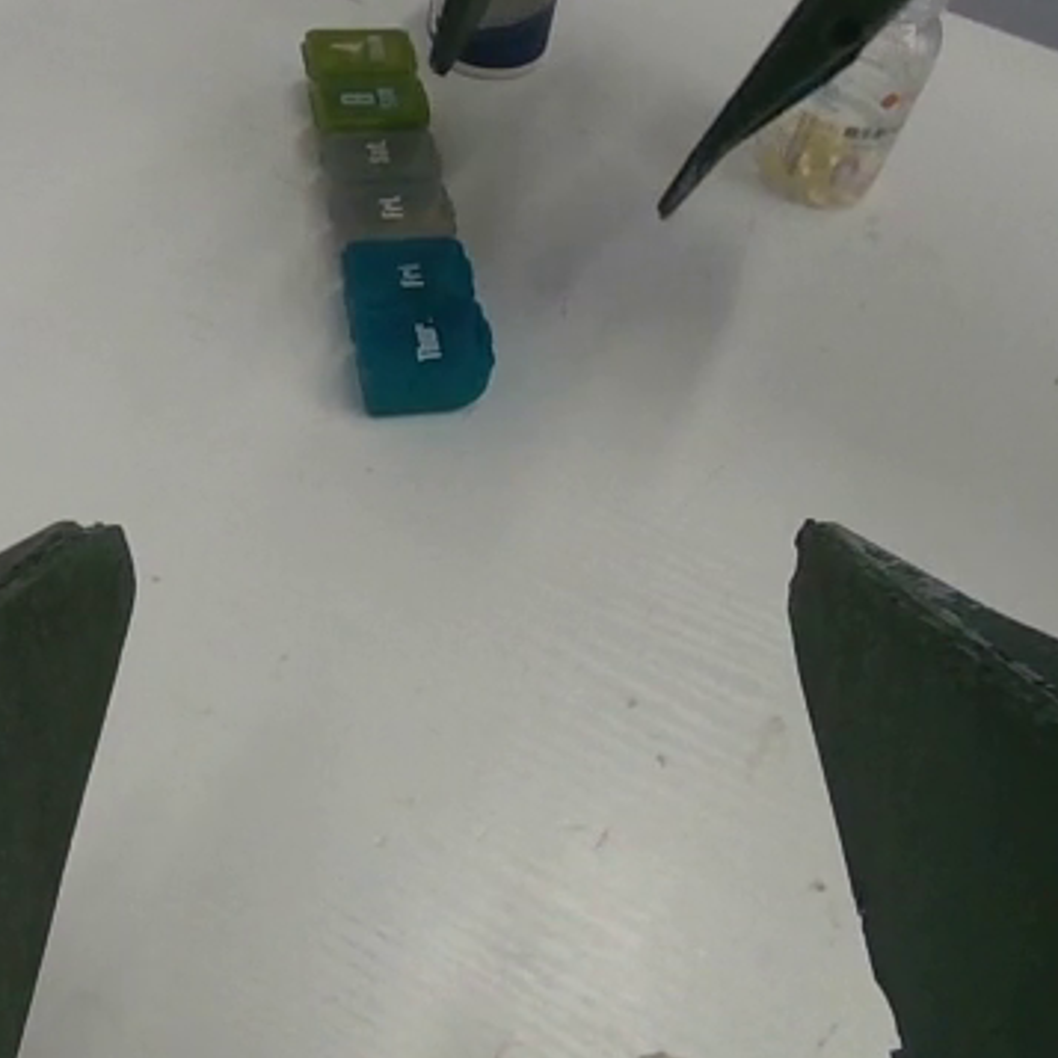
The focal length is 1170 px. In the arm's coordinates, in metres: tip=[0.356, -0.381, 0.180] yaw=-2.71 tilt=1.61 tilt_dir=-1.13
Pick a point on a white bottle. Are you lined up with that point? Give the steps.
White bottle: pixel (505, 45)
Where the gripper would land, going straight down: (386, 940)
Offset right in the image ~ 0.027 m
Offset up in the image ~ 0.332 m
Image right, in the arm's axes = (cos(yaw), sin(yaw)) = (cos(-2.71), sin(-2.71)) = (-0.908, -0.418)
Image up, in the arm's axes = (-sin(yaw), cos(yaw)) = (0.418, -0.908)
Move = offset right * image right + offset up * image up = 0.027 * (-0.908, -0.418) + 0.332 * (0.418, -0.908) = (0.114, -0.313) m
New position = tip + move = (0.356, -0.381) + (0.114, -0.313) = (0.470, -0.694) m
Length of the move = sqrt(0.114**2 + (-0.313)**2) = 0.333 m
Lined up (within 0.02 m)? 0.333 >= 0.02, so no
